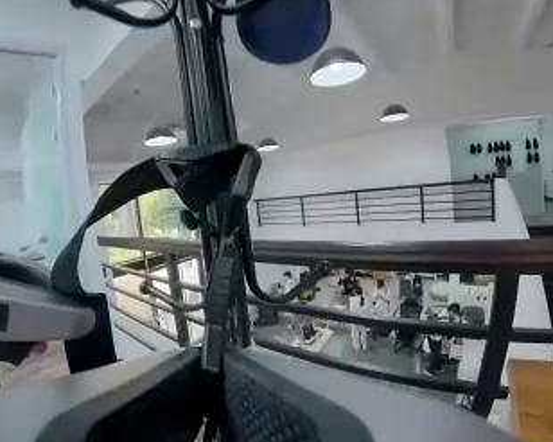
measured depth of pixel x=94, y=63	1.4 metres
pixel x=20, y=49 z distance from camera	1.1 metres
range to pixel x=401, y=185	5.6 metres
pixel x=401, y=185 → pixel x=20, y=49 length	6.2 metres
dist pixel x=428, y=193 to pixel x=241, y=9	6.0 metres
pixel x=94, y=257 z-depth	1.6 metres
